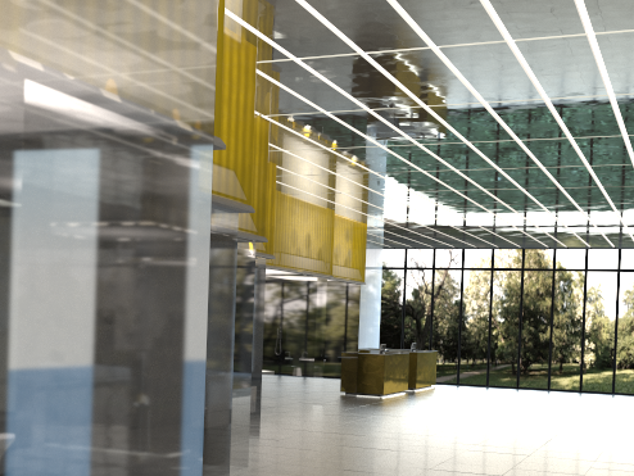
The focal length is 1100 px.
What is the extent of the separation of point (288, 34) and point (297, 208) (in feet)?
56.7

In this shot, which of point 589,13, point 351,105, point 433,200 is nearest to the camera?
point 589,13

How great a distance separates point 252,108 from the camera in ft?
45.5

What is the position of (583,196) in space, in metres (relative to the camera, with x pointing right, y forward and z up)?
(6.53, 29.70, 0.93)

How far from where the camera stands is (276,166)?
24.7 m

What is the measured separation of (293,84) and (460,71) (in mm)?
2297

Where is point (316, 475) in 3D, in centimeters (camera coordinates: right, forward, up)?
(0, 1811, -391)

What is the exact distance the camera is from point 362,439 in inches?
955

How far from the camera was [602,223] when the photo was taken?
37.0 meters

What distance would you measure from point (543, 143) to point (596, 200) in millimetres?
9753

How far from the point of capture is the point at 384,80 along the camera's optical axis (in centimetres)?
1594

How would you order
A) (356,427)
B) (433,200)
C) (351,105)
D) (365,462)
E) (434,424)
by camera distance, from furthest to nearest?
(433,200) → (434,424) → (356,427) → (365,462) → (351,105)

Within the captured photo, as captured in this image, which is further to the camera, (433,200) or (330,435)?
(433,200)

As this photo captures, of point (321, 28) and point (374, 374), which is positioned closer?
point (321, 28)

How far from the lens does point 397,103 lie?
1758 cm

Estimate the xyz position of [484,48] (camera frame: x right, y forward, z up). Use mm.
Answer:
(1951, 14200, 2246)

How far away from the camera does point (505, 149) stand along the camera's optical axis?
2207cm

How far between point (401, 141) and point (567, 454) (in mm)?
7447

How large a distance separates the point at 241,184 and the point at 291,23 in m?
1.96

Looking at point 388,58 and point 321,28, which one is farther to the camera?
point 388,58

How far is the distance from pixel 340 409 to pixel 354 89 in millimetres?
17240

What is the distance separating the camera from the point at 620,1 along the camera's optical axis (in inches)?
486

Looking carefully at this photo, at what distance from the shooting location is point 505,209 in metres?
33.1
